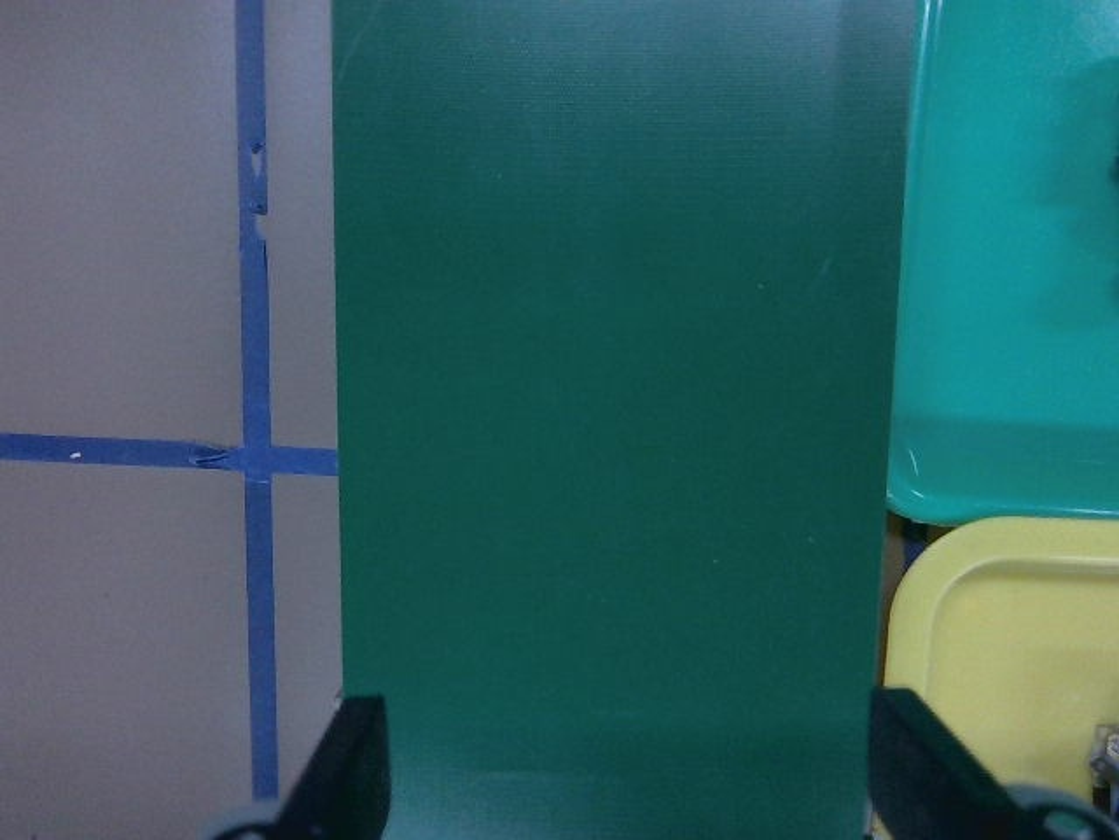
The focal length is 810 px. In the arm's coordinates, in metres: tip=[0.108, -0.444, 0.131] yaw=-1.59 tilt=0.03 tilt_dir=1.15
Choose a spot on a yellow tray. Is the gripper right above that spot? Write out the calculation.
Yellow tray: at (1004, 616)
Spot straight below the gripper: (614, 611)
Offset right in the picture: about 0.143 m
Offset up in the picture: about -0.025 m
Picture right, in the arm's axes = (cos(yaw), sin(yaw)) = (cos(-1.59), sin(-1.59)) = (-0.019, -1.000)
Picture up, in the arm's axes = (-sin(yaw), cos(yaw)) = (1.000, -0.019)
Move = offset right * picture right + offset up * picture up = 0.143 * (-0.019, -1.000) + (-0.025) * (1.000, -0.019) = (-0.028, -0.143) m
Target = tip + move = (0.108, -0.444) + (-0.028, -0.143) = (0.080, -0.587) m
Length of the move = sqrt((-0.028)^2 + (-0.143)^2) = 0.146 m
Lined up (within 0.02 m)? 0.146 >= 0.02, so no
